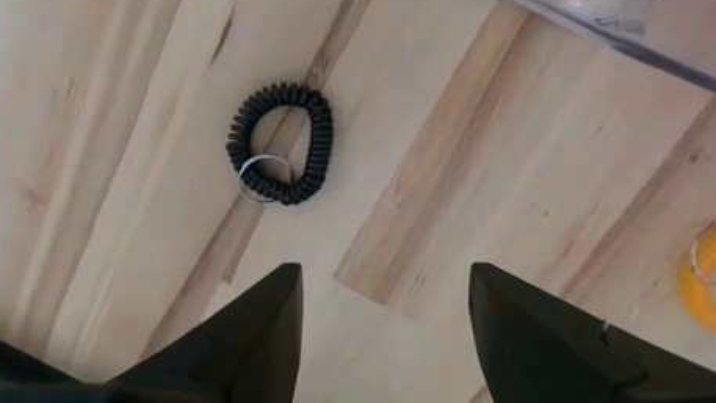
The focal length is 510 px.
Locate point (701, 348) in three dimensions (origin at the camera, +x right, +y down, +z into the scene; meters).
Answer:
(0.158, 0.068, 0.237)

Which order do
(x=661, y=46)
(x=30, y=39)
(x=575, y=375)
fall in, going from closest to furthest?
1. (x=575, y=375)
2. (x=661, y=46)
3. (x=30, y=39)

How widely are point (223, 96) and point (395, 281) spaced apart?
116mm

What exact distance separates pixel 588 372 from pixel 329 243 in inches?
7.06

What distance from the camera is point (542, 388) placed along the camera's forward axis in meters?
0.076

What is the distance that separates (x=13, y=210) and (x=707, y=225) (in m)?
0.325

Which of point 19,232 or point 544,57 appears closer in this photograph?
point 544,57

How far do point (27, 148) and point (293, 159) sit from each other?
13.1 centimetres

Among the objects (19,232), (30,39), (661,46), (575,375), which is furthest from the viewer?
(19,232)

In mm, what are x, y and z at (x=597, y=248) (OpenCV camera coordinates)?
(106, 21, 227)

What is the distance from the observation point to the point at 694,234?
220mm

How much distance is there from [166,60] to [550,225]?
7.23 inches

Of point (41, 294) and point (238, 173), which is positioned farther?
point (41, 294)

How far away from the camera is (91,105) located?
0.748 ft

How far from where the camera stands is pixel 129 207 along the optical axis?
0.243 metres

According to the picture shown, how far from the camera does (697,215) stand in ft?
0.715

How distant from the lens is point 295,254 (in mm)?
243

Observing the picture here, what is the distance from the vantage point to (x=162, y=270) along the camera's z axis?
252 mm

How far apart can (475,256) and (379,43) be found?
0.104 meters

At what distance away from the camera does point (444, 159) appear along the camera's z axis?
0.222 meters

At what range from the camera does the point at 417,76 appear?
212 millimetres

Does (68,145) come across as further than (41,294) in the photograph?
No

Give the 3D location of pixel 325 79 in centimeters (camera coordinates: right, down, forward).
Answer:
(-1.4, -5.2, 21.5)
